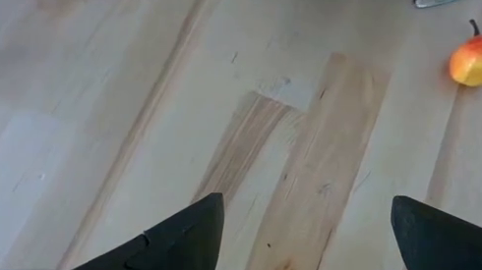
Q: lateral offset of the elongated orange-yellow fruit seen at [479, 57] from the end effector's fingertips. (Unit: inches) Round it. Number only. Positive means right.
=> 4
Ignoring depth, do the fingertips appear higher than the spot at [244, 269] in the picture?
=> yes
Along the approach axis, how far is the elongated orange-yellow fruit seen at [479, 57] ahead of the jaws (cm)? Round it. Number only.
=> 10
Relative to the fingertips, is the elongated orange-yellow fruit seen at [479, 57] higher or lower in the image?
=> higher
